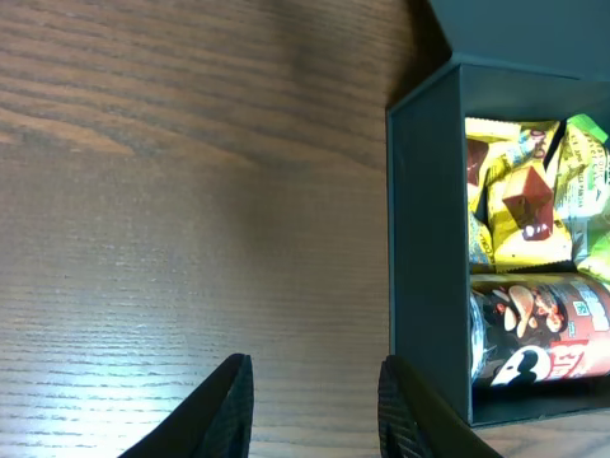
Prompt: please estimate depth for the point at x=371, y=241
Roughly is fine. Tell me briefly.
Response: Maybe 27 cm.

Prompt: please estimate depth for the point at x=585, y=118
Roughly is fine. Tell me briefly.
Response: Maybe 28 cm.

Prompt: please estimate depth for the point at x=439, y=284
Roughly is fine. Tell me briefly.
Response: Maybe 22 cm.

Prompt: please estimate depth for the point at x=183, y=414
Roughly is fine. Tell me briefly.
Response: Maybe 7 cm.

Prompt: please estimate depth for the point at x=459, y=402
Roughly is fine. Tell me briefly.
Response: Maybe 20 cm.

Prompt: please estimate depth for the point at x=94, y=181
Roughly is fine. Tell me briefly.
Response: Maybe 24 cm.

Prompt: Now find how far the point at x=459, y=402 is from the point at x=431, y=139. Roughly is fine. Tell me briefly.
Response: approx 14 cm

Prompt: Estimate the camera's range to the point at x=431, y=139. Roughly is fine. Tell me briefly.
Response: Somewhere near 23 cm.

